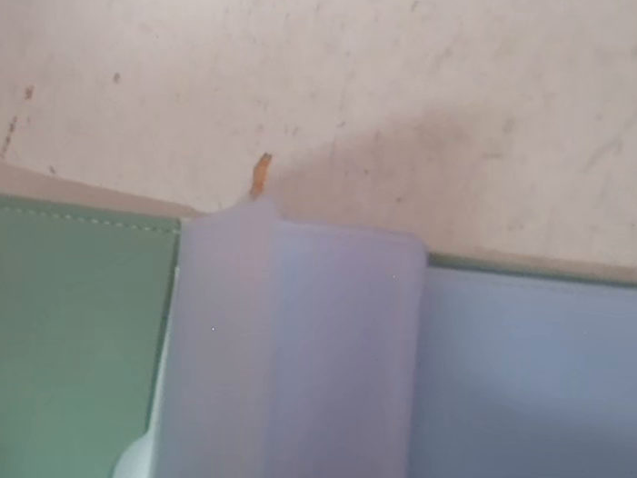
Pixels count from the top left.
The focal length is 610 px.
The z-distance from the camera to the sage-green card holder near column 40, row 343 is 5 inches.
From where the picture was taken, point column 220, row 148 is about 5 inches away.
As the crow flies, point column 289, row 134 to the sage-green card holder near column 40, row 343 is 3 inches.
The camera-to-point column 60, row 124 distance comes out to 5 inches.
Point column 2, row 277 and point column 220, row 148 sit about 2 inches from each other.
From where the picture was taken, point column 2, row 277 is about 5 inches away.
